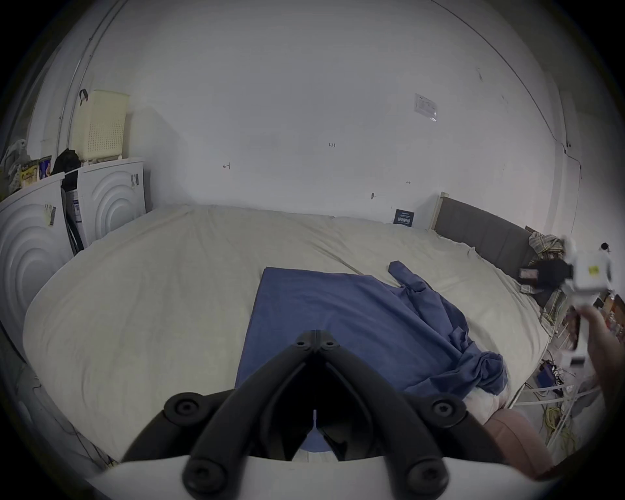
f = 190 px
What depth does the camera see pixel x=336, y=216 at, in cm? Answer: It's roughly 124.1 centimeters from the lens.
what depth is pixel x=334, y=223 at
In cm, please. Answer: Pixel x=334, y=223 sits about 101.4 centimeters away.
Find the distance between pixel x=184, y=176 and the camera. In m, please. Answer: Pixel x=184, y=176 sits about 0.980 meters away.
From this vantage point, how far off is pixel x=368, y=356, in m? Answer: 0.285 meters from the camera.
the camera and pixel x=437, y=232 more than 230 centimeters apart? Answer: No.
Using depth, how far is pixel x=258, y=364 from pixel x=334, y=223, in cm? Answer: About 86.2 centimeters apart.
